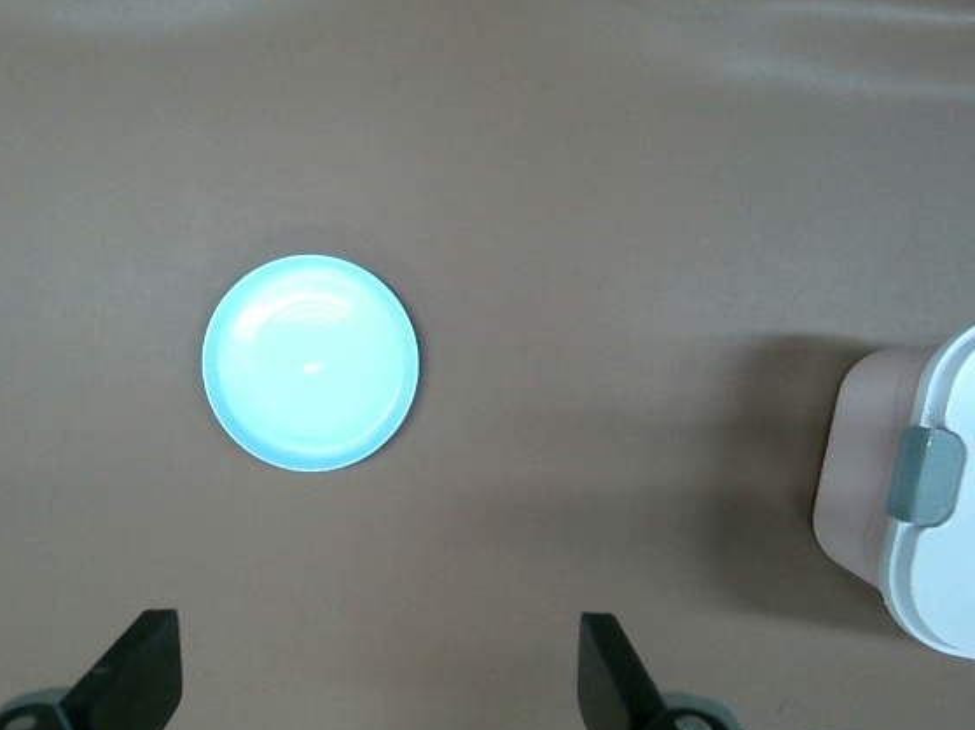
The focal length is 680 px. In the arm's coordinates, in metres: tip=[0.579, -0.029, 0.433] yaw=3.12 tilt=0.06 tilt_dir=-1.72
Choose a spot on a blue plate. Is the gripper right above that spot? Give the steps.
Blue plate: pixel (308, 348)
Going straight down, the gripper lands at: (407, 449)
Error right in the picture ≈ -0.085 m
Error up in the picture ≈ 0.091 m
Picture right, in the arm's axes = (cos(yaw), sin(yaw)) = (cos(3.12), sin(3.12)) = (-1.000, 0.022)
Picture up, in the arm's axes = (-sin(yaw), cos(yaw)) = (-0.022, -1.000)
Move = error right × picture right + error up × picture up = -0.085 × (-1.000, 0.022) + 0.091 × (-0.022, -1.000) = (0.083, -0.093) m
Goal = tip + move = (0.579, -0.029) + (0.083, -0.093) = (0.662, -0.122) m
Length of the move = √(0.083² + (-0.093)²) = 0.125 m
Lined up (within 0.02 m)? 0.125 ≥ 0.02, so no
